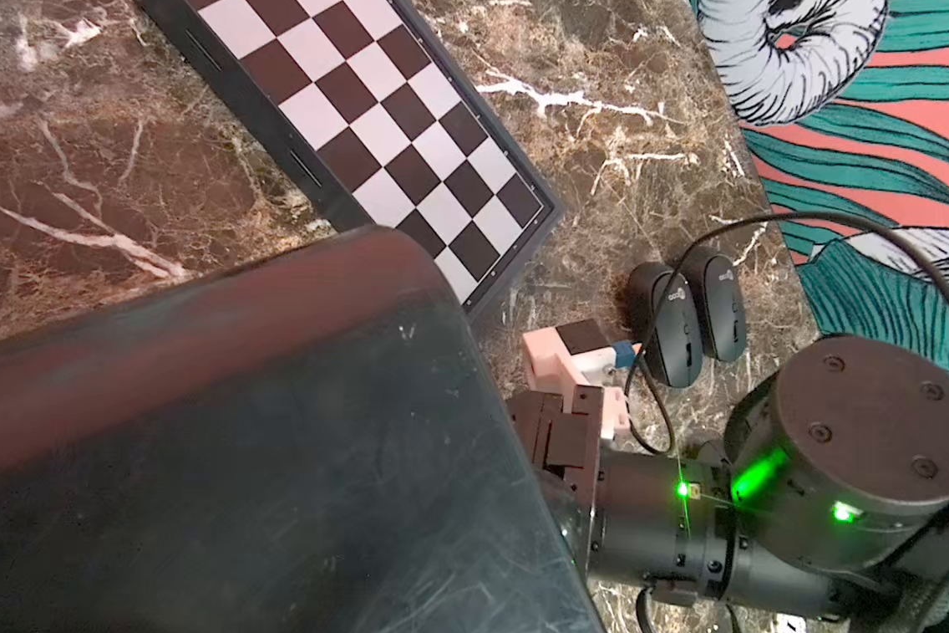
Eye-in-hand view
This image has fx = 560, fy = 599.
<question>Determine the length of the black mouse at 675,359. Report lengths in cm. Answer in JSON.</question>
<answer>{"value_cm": 9.5}</answer>
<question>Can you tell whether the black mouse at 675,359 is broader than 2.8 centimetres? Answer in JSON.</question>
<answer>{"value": true}</answer>
